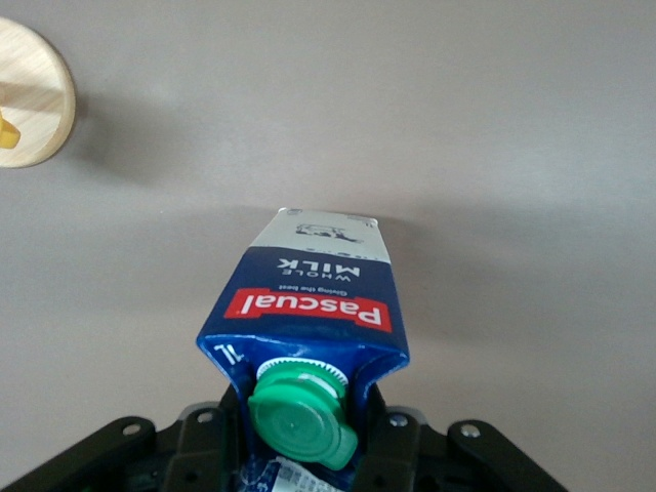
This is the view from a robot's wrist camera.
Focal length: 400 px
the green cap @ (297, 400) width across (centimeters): 3.0
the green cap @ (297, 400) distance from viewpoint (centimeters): 11.7
